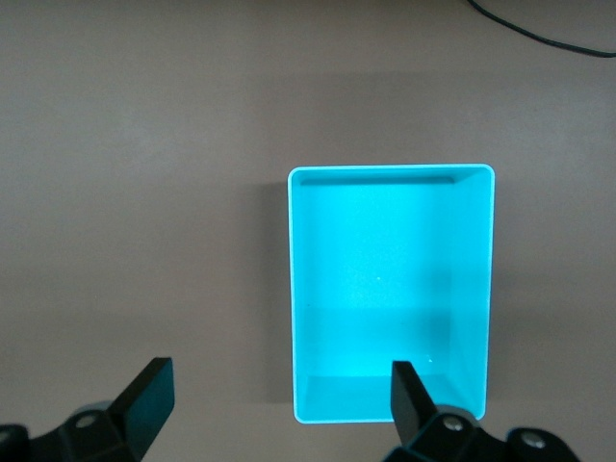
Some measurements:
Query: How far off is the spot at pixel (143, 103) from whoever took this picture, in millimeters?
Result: Roughly 522 mm.
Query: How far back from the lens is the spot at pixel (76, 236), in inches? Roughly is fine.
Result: Roughly 21 in.
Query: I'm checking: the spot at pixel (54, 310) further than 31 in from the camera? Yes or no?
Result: No.
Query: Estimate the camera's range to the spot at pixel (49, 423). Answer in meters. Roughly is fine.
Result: Roughly 0.58 m.
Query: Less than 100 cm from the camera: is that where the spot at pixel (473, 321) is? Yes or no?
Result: Yes.
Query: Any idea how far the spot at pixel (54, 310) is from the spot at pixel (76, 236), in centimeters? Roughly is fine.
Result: Roughly 12 cm.
